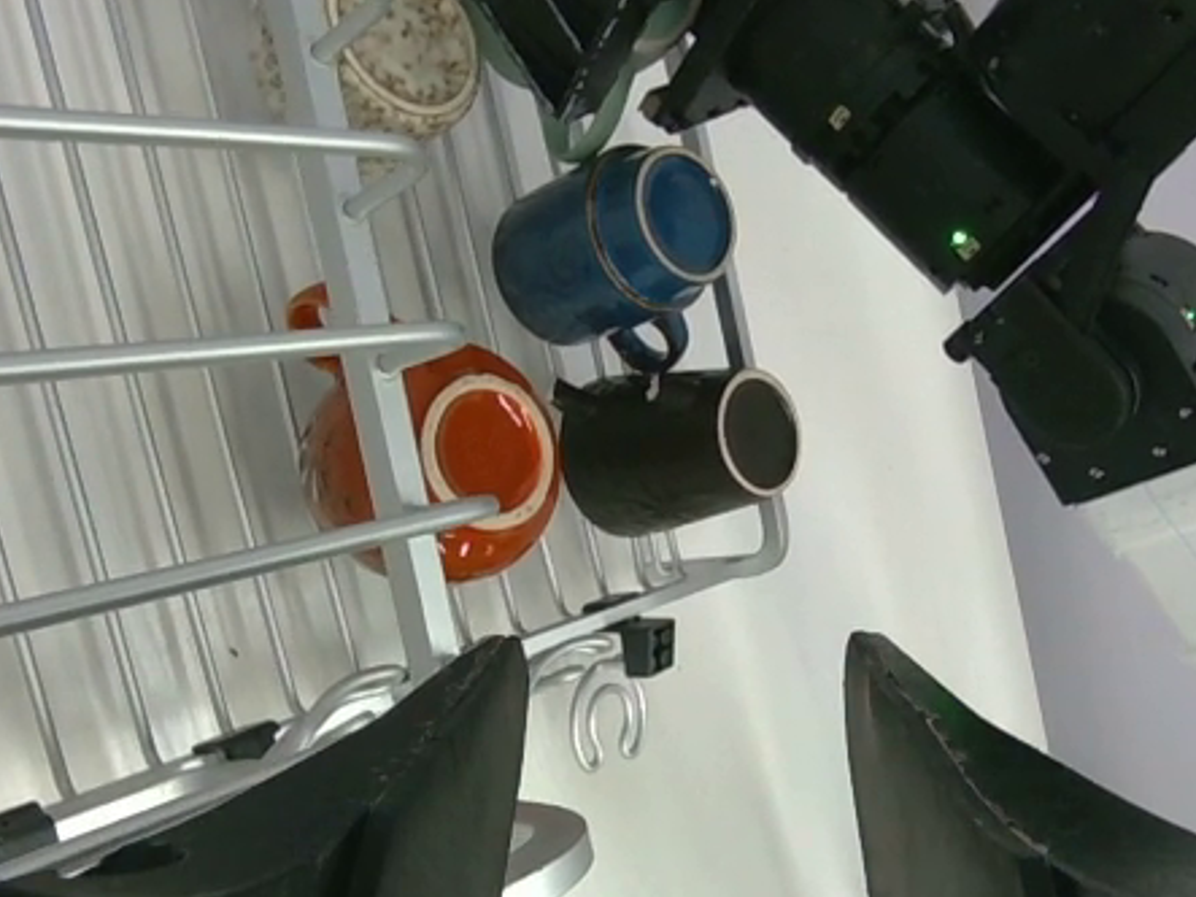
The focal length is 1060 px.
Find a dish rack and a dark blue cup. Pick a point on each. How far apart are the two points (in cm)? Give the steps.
Dish rack: at (28, 49), depth ≈ 34.4 cm
Dark blue cup: at (616, 247), depth ≈ 37.2 cm
Gap in the image plane ≈ 20.2 cm
Depth gap = 37.2 - 34.4 = 2.8 cm
Total distance = √(gap in the image plane² + depth gap²) = √(20.2² + 2.8²) = 20.4 cm
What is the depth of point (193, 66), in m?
0.382
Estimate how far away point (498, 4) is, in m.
0.332
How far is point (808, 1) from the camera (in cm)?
30.8
